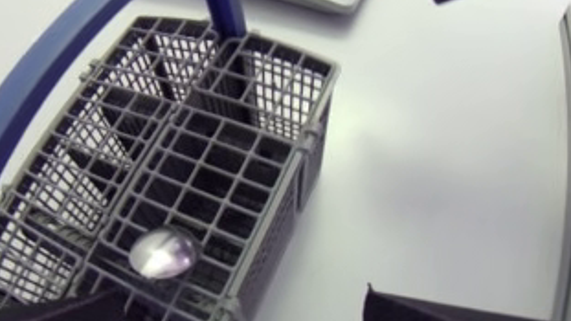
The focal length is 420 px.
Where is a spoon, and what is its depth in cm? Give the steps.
Pixel: (162, 255)
Endpoints: (131, 264), (197, 242)
Size in pixels = sqrt((197 - 131)**2 + (264 - 242)**2) = 70 px
Physical size ~ 3.3 cm
Distance from the camera = focal length * physical size / size in pixels = 420 * 3.3 / 70 = 19.8 cm
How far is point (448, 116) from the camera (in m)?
0.350
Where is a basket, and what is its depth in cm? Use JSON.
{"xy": [179, 145], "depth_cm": 23.5}
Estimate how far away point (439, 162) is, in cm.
33.0
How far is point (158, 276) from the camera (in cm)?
18.4
